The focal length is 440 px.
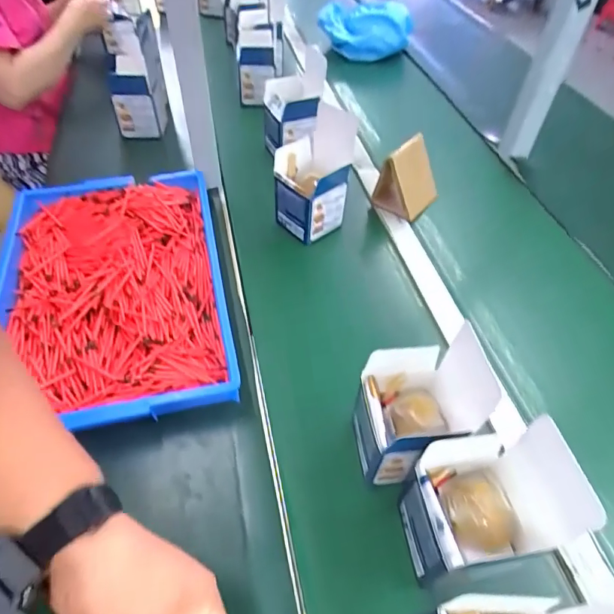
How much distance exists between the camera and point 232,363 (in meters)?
0.535

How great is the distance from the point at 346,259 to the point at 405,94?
2.735 ft

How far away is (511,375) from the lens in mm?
568

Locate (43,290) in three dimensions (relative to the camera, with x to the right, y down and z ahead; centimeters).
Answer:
(-35.1, -2.3, 58.6)

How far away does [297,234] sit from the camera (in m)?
0.729

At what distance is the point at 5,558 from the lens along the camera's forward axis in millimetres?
242

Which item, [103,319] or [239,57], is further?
[239,57]

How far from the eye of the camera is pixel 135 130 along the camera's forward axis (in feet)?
2.900

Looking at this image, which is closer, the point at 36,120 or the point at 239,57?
the point at 239,57

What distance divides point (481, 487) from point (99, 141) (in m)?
1.321

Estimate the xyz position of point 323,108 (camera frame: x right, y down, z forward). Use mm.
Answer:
(24, -293, 652)

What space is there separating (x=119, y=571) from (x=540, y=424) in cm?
31.2

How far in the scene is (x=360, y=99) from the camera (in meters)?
1.317

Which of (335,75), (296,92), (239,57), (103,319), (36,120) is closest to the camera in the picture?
(103,319)

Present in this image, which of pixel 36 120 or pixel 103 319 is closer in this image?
pixel 103 319

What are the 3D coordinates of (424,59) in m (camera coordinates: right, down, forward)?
(0.313, -0.663, 1.187)

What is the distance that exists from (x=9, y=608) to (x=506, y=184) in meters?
1.036

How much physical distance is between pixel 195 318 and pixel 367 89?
3.304 feet

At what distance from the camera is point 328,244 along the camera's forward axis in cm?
72.6

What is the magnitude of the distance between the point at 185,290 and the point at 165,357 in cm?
11.3

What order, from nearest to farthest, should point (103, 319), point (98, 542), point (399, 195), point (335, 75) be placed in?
point (98, 542)
point (103, 319)
point (399, 195)
point (335, 75)

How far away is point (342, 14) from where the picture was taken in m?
1.190

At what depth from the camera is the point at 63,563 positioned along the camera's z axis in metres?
0.252
